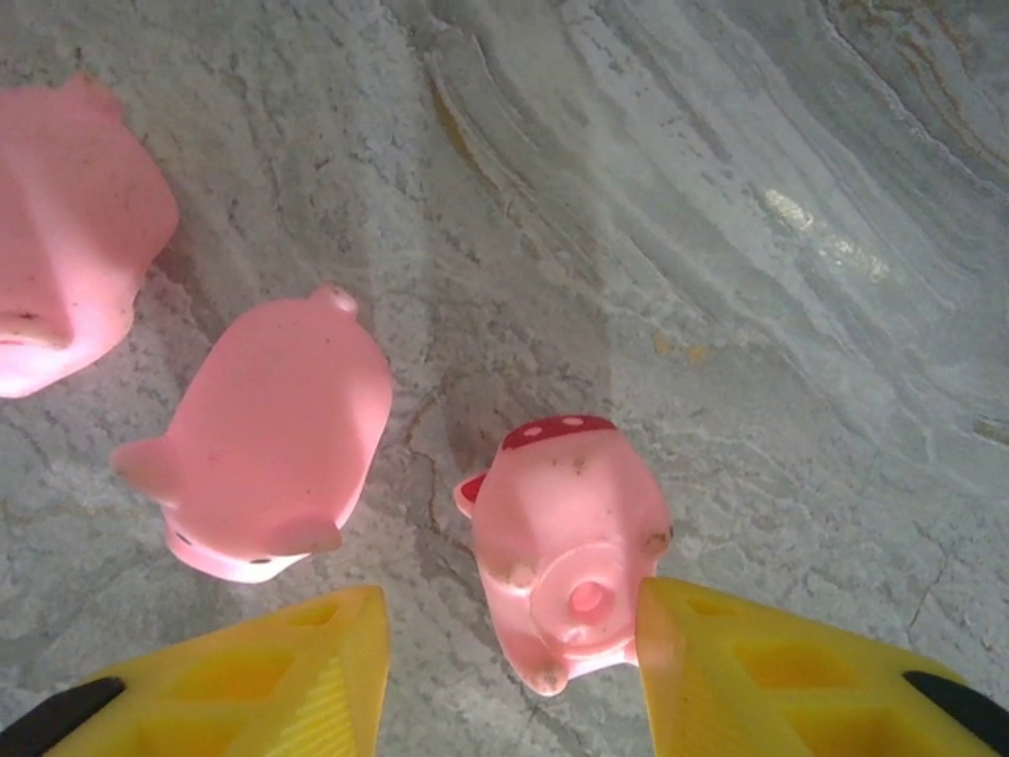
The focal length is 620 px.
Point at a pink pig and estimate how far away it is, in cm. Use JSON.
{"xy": [257, 469], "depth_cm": 8.7}
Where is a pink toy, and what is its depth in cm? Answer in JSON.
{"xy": [89, 212], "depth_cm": 8.6}
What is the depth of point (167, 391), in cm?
10.9
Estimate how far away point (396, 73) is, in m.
0.114
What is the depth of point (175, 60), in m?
0.109
